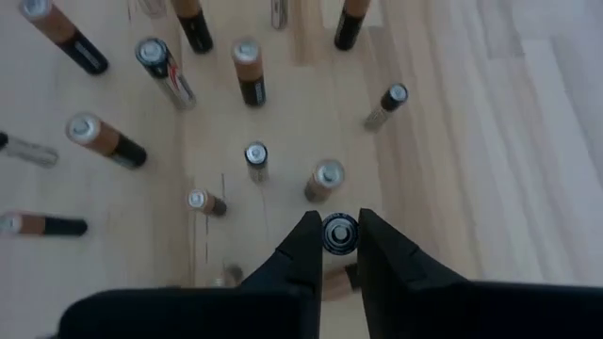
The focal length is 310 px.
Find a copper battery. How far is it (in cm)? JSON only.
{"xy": [246, 47], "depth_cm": 13.9}
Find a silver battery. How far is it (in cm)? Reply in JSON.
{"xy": [30, 152], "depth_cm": 15.3}
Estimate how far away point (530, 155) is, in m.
0.193
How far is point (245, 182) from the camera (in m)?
0.175
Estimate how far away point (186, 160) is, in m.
0.175
